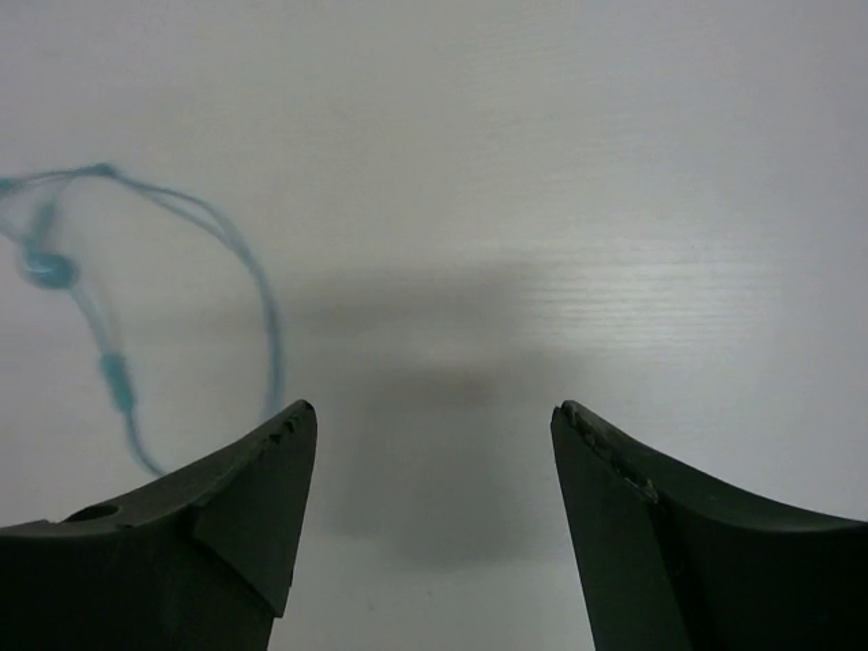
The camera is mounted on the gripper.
- the headphones seen at x=49, y=270 side-to-side offset: 17 centimetres to the left
- range to the headphones seen at x=49, y=270: 24 centimetres
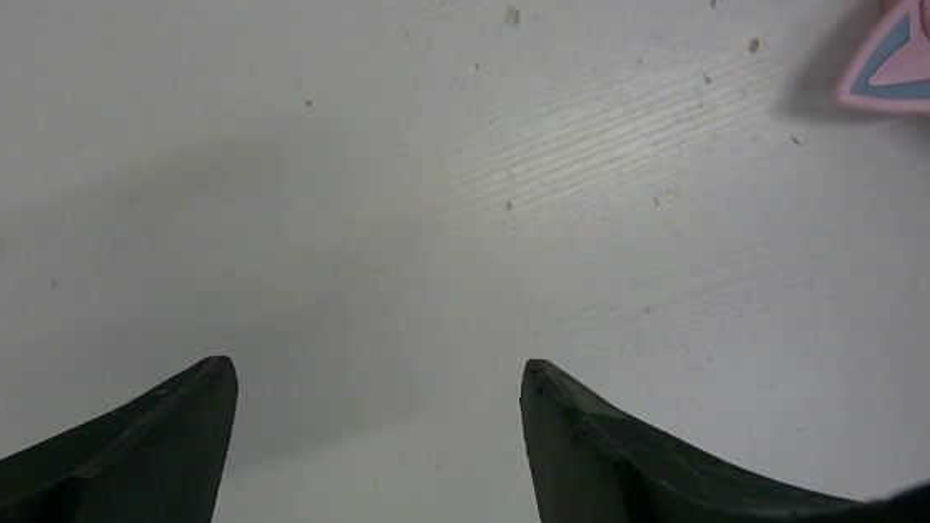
- the pink cat ear seen at x=887, y=74 side-to-side offset: 21 centimetres to the right
- range to the pink cat ear seen at x=887, y=74: 27 centimetres
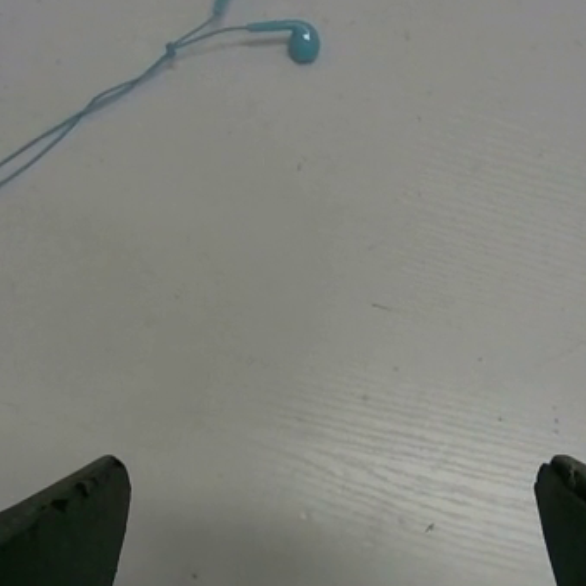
- range to the headphones seen at x=303, y=44: 35 centimetres
